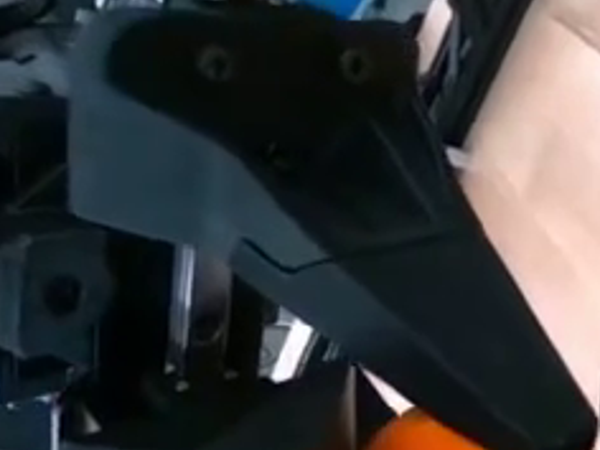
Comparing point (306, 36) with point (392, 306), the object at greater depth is point (306, 36).
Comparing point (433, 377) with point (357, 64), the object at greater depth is point (357, 64).
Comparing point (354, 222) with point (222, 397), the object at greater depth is point (222, 397).
